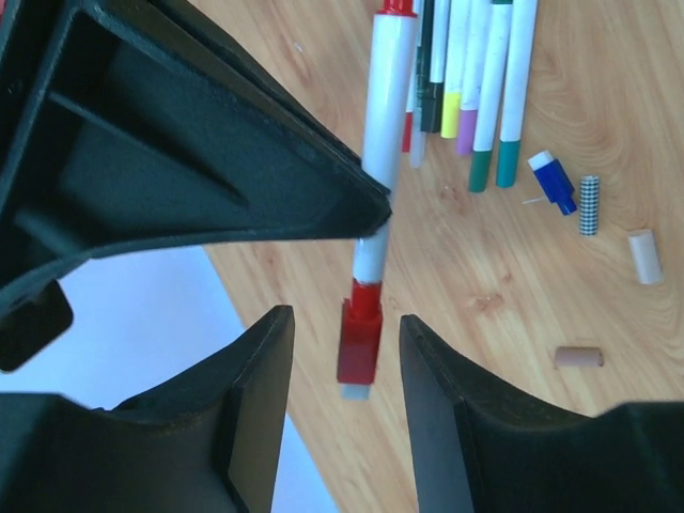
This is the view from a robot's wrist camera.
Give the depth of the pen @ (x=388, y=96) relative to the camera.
10.8 centimetres
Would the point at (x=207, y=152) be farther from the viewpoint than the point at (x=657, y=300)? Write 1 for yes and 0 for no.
0
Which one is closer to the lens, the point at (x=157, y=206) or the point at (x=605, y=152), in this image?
The point at (x=157, y=206)
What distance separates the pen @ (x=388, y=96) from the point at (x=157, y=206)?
6.3 centimetres
